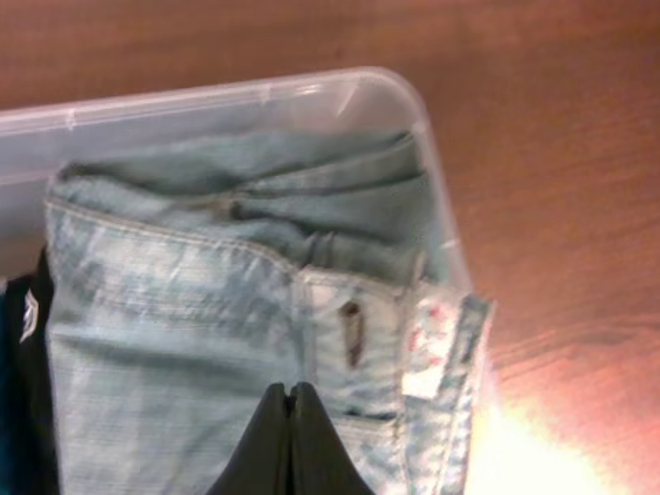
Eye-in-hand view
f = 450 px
Query: At what distance from the camera does the point at column 169, row 222 appear, in centimetres?
Result: 18.1cm.
Query: What's the camera's distance to the point at column 121, row 344, in centimetres?
Result: 18.2cm.
Query: Need the farther of the point at column 0, row 465 and the point at column 223, row 76 from the camera.
Result: The point at column 223, row 76.
Query: Camera distance of the point at column 33, row 359, in centimetres?
Result: 20.9cm.
Query: Judging from the image, how far is the point at column 454, row 72 from the point at column 33, row 359, in centimetres?
Result: 37.4cm.
Query: I want to know how far the point at column 0, row 465 is from the point at column 223, row 76. Answer in centimetres.
Result: 28.0cm.
Query: Report the depth value at the point at column 454, row 72. Answer in centimetres.
Result: 39.1cm.
